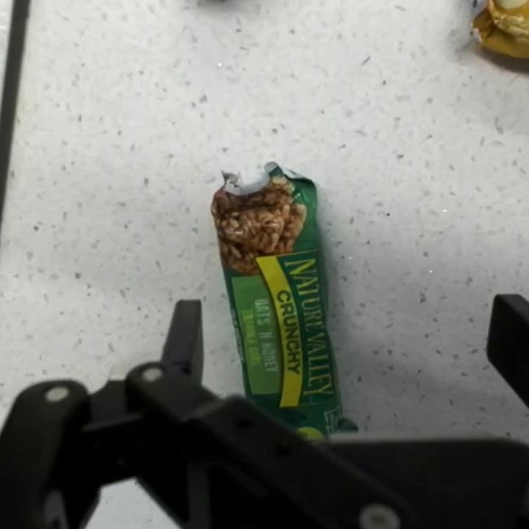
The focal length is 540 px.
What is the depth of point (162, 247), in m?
0.23
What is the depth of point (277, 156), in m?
0.22
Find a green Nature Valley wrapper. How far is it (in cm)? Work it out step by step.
Pixel: (261, 211)
Edges: (231, 311), (327, 295)
Size in pixels = sqrt((327 - 231)^2 + (311 - 295)^2) = 97 px
Actual size: about 3.8 cm
Depth = focal length * actual size / size in pixels = 540 * 3.8 / 97 = 21.2 cm
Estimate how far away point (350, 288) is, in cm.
23.3
